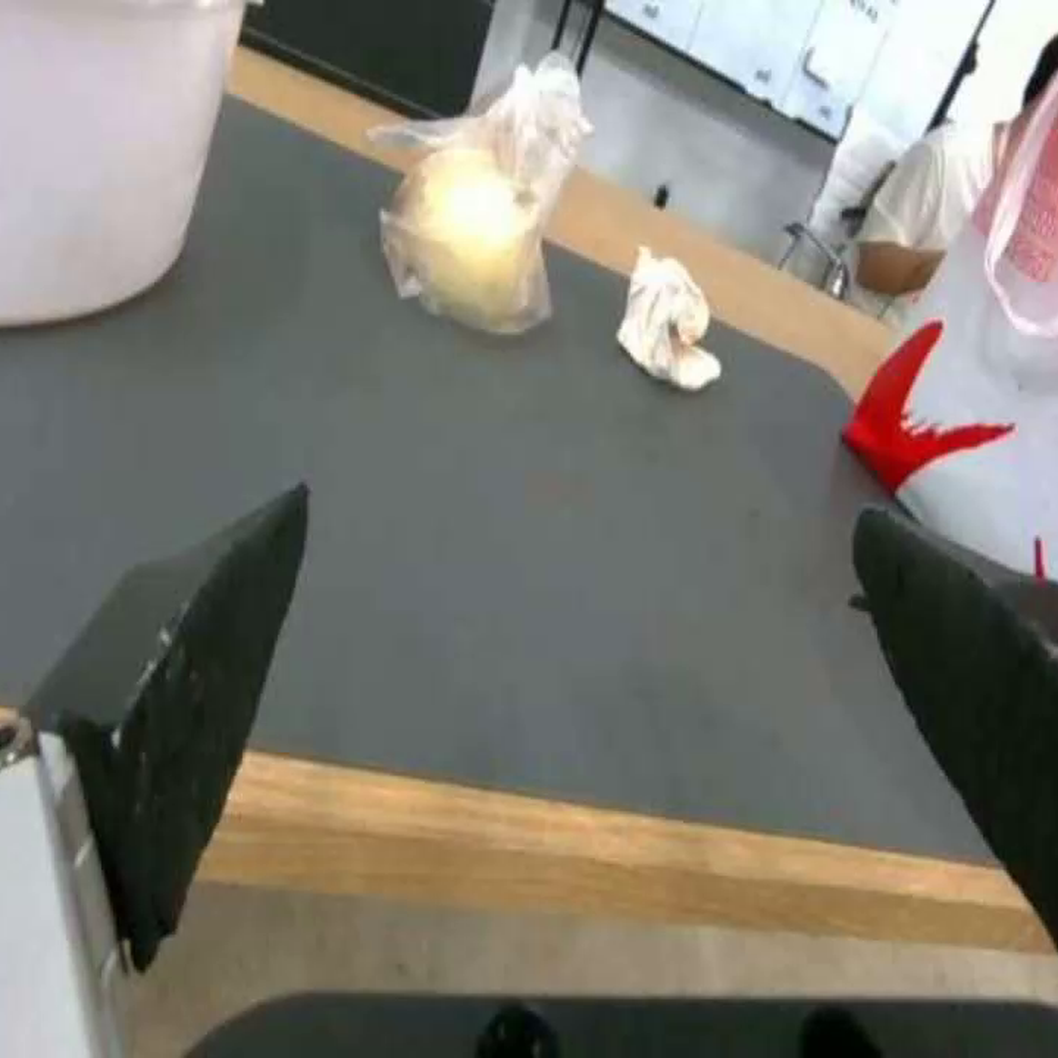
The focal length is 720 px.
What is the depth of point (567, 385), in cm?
37.2
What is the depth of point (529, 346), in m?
0.386
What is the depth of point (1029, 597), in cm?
9.0
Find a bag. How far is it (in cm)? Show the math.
Position in the image: (468, 215)
Edges: (386, 211), (561, 190)
Apparent size = √((561 − 386)² + (211 − 190)²) = 176 px
True size ≈ 8.9 cm
Depth = focal length × true size ÷ apparent size = 720 × 8.9 ÷ 176 = 36.4 cm
